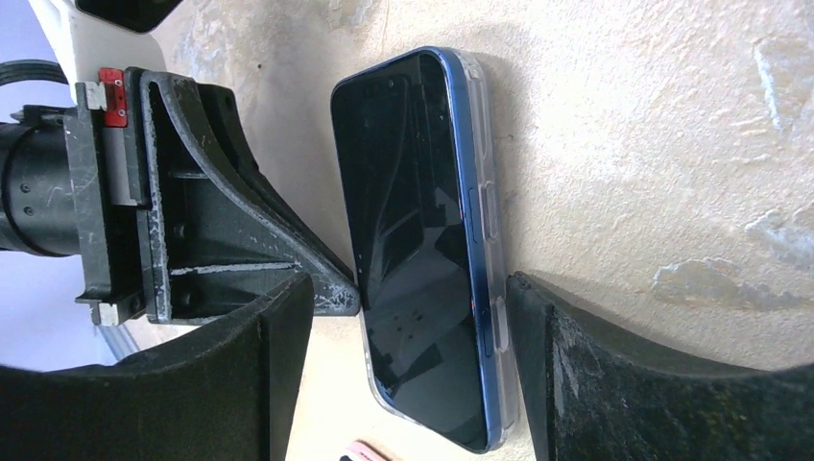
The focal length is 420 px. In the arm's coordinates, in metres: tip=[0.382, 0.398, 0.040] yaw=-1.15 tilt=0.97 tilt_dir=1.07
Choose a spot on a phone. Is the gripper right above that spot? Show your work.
Phone: at (408, 106)
Spot straight below the gripper: (422, 276)
Offset right in the image ≈ -0.003 m
Offset up in the image ≈ 0.060 m
Image right, in the arm's axes = (cos(yaw), sin(yaw)) = (cos(-1.15), sin(-1.15)) = (0.408, -0.913)
Image up, in the arm's axes = (-sin(yaw), cos(yaw)) = (0.913, 0.408)
Move = offset right × image right + offset up × image up = -0.003 × (0.408, -0.913) + 0.060 × (0.913, 0.408) = (0.054, 0.027) m
New position = tip + move = (0.382, 0.398) + (0.054, 0.027) = (0.436, 0.425) m
Distance to move = √(0.054² + 0.027²) = 0.060 m
Lined up (within 0.02 m)? 0.060 ≥ 0.02, so no
